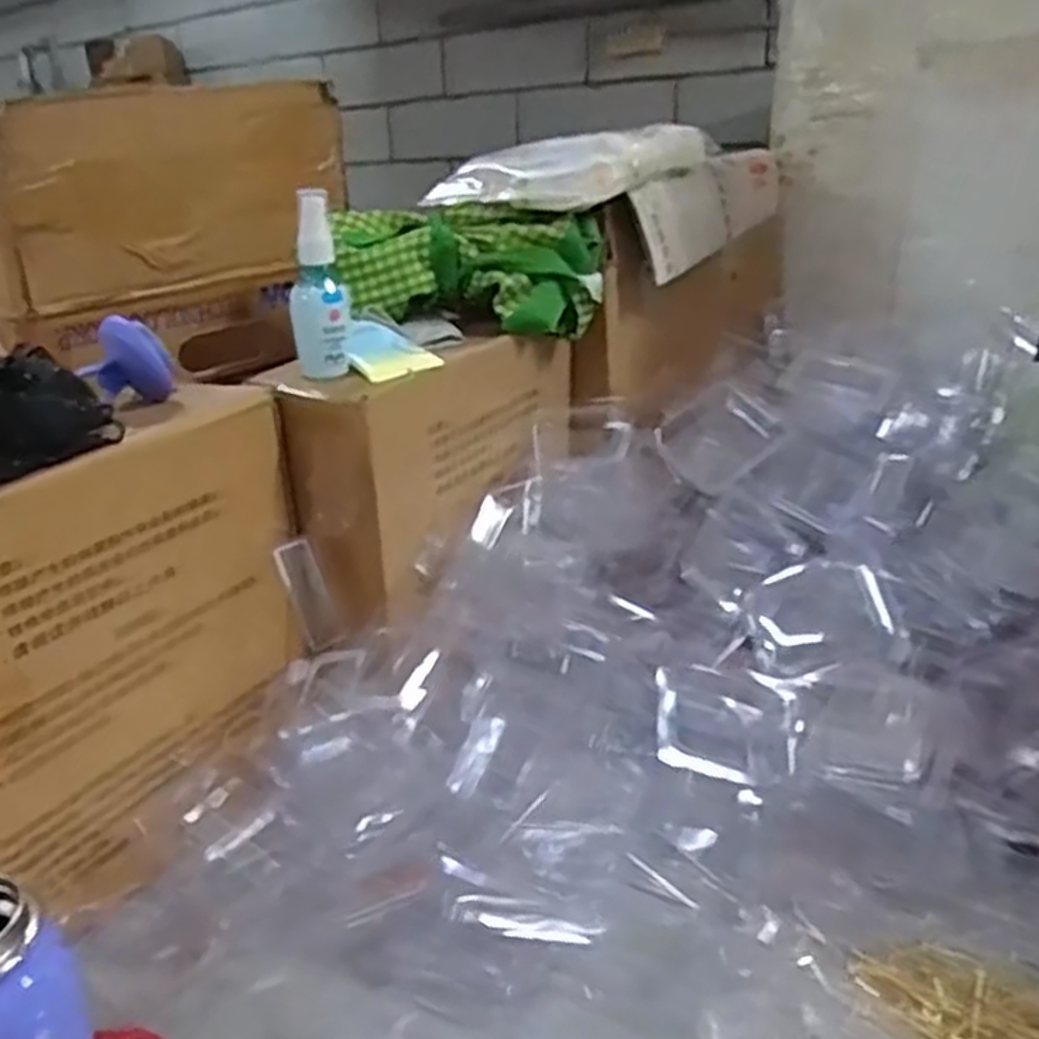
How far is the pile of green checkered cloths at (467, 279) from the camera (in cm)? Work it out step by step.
Endpoints: (336, 255), (603, 279)
Actual span ≈ 20.8 cm
Span in pixels = √((603 − 336)² + (279 − 255)²) = 268 px
Focal length ≈ 980 px
Distance = focal length × actual span ÷ span in pixels = 980 × 20.8 ÷ 268 = 76.1 cm
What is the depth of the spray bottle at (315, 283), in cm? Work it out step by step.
Endpoints: (320, 188), (319, 379)
Actual span ≈ 12.7 cm
Span in pixels = √((320 − 319)² + (379 − 188)²) = 191 px
Distance = focal length × actual span ÷ span in pixels = 980 × 12.7 ÷ 191 = 65.2 cm
